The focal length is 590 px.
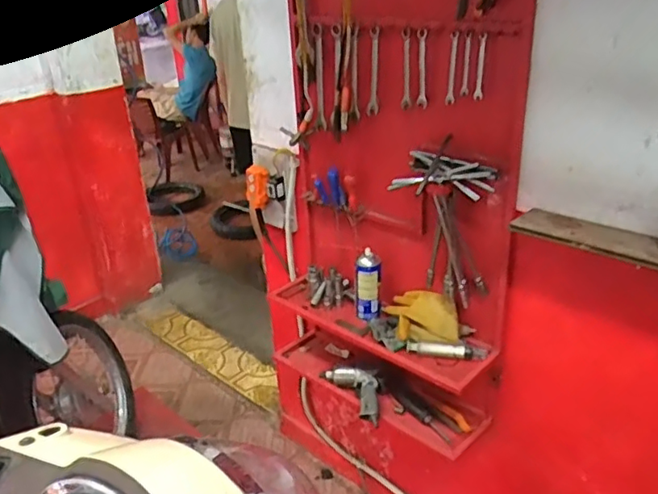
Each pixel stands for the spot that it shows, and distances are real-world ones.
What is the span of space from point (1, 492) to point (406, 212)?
982mm

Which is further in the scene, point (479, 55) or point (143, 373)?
point (143, 373)

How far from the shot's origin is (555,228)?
104.3cm

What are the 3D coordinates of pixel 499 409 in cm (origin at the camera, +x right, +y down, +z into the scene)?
(39.5, 37.6, 137.7)

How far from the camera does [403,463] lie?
5.556ft

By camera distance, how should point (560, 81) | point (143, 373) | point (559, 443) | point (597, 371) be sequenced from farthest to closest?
point (143, 373) → point (559, 443) → point (597, 371) → point (560, 81)

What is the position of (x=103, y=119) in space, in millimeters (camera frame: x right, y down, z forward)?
(-933, -529, 2461)

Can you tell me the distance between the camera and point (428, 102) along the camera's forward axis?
1190 mm

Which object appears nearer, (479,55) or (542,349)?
(479,55)

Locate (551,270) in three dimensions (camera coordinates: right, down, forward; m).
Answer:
(0.428, 0.046, 1.141)

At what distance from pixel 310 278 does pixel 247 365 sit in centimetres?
95.4

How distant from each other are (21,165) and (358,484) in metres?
1.775

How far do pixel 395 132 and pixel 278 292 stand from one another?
1.979 feet

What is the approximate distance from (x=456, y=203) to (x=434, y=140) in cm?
14.6

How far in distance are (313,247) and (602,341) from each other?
0.754 meters

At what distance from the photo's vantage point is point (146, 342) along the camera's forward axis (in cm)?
260.5

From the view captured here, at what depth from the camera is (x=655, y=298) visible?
3.271 ft

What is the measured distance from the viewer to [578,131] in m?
1.016

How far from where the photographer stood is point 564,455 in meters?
1.322

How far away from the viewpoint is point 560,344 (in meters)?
1.213

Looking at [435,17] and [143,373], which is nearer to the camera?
[435,17]

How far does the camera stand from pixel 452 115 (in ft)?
3.836

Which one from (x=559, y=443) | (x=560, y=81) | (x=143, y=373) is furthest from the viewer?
(x=143, y=373)
